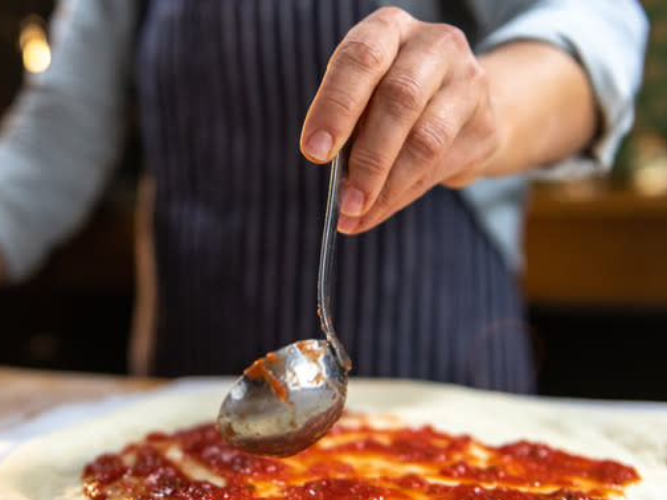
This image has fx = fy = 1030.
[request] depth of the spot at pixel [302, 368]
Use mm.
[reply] The spot at pixel [302, 368] sits about 588 mm away.
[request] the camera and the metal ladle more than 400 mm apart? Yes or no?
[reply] Yes
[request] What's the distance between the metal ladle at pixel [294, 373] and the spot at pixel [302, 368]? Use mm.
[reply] It's about 6 mm.
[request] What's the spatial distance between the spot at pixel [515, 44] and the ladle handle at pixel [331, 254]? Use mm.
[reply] About 253 mm, straight-line.
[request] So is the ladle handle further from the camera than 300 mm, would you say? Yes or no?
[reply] Yes
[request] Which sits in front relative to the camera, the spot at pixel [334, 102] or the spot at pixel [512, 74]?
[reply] Closer: the spot at pixel [334, 102]
